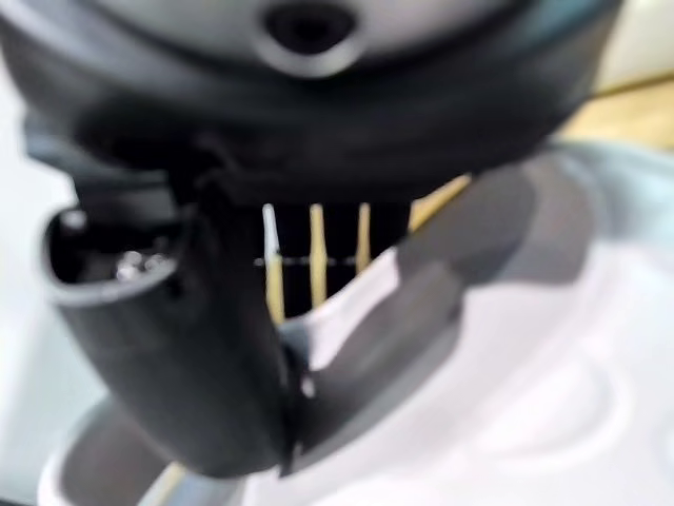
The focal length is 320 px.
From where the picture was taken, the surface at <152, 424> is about 0.065 metres away.
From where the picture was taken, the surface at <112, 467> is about 0.122 metres away.
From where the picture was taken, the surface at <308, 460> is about 0.108 metres away.
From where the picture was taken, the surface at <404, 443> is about 0.112 metres away.
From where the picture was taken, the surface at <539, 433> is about 0.112 metres away.
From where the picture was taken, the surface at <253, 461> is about 0.088 metres away.
